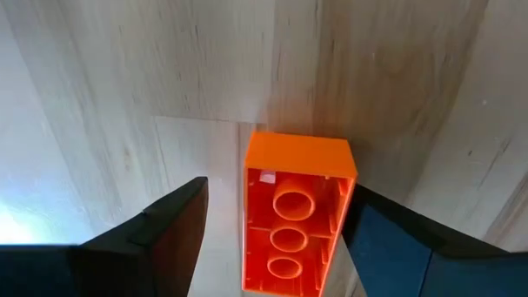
tool tip to the orange block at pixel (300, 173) (inches) = 1.0
